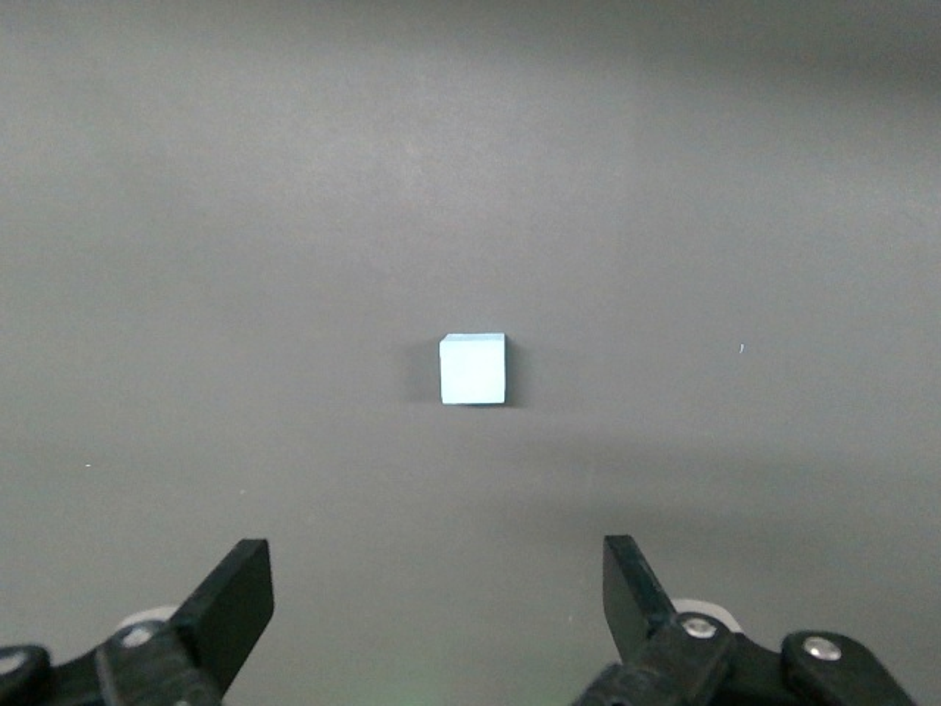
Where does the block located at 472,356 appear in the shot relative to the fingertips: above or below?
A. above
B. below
A
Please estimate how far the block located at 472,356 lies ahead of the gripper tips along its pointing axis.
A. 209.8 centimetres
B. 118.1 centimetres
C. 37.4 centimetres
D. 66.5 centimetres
C
